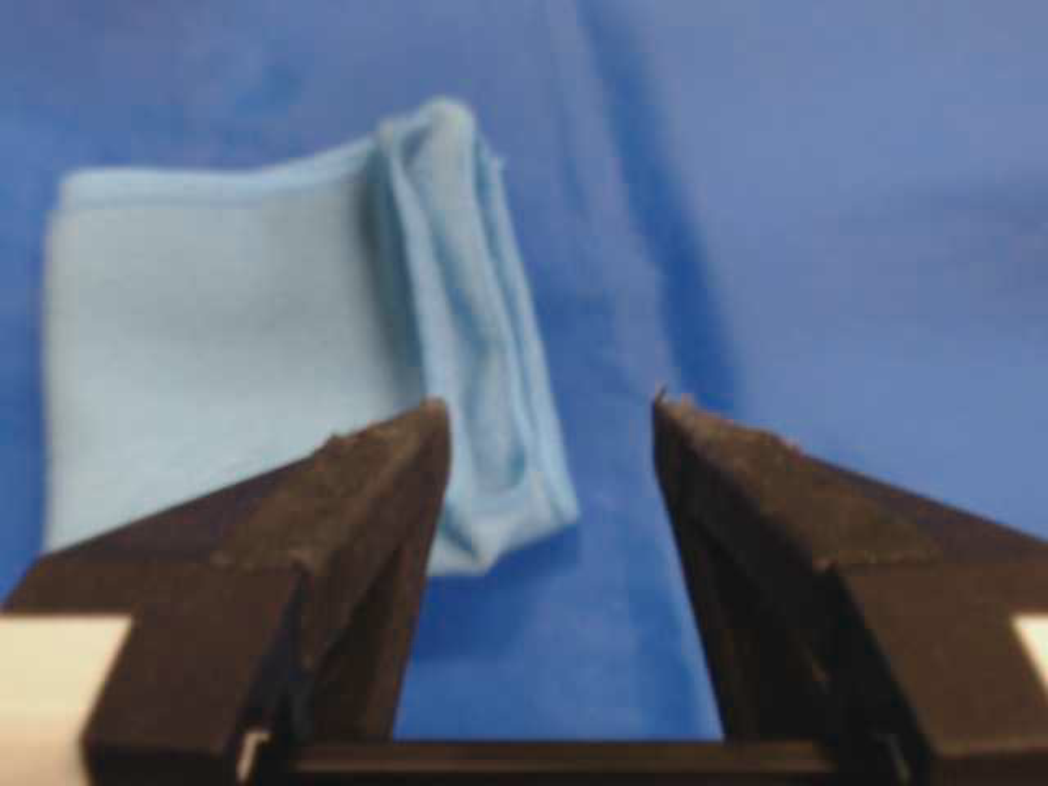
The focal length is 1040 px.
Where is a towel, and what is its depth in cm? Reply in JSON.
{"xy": [241, 315], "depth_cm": 31.7}
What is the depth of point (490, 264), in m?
0.314
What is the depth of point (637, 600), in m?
0.278
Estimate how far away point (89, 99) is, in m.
0.360
